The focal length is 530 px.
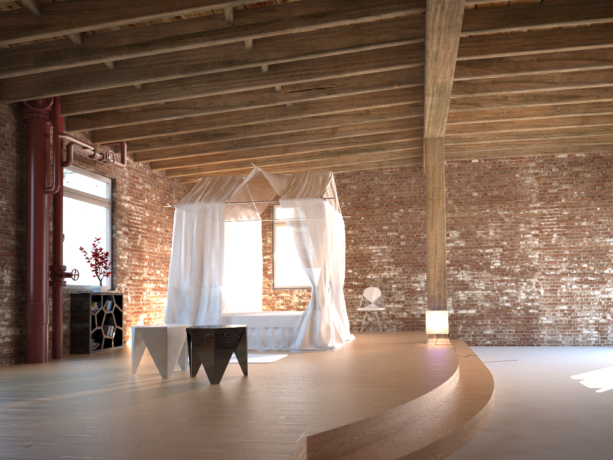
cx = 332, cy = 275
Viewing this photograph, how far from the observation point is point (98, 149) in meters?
8.08

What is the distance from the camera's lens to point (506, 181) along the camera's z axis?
10.4 m

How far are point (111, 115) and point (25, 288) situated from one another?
260 cm

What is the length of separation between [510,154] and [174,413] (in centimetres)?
882

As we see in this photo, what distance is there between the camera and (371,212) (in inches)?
425

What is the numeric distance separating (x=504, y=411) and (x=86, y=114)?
21.5ft

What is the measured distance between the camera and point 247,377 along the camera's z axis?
4951 millimetres

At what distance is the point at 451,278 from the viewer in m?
10.5

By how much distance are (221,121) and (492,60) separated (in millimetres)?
3764

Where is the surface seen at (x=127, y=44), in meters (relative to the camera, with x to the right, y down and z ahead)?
(-2.07, -2.32, 5.30)

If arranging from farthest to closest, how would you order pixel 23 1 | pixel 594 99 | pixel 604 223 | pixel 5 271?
1. pixel 604 223
2. pixel 594 99
3. pixel 5 271
4. pixel 23 1

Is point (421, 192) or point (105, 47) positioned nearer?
point (105, 47)

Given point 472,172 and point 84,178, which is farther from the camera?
point 472,172

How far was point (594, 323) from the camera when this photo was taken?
32.9 feet

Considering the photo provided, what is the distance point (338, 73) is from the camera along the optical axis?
6135mm

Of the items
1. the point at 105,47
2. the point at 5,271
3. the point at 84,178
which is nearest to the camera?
the point at 105,47

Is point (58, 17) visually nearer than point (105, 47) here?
Yes

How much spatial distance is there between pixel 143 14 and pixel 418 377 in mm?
4045

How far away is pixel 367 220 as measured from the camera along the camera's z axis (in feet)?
35.5

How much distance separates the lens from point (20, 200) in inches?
255

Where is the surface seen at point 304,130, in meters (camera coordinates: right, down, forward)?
(-0.44, -2.21, 8.03)

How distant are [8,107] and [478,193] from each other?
313 inches

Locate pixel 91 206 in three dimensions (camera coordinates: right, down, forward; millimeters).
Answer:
(-3673, -1044, 8020)
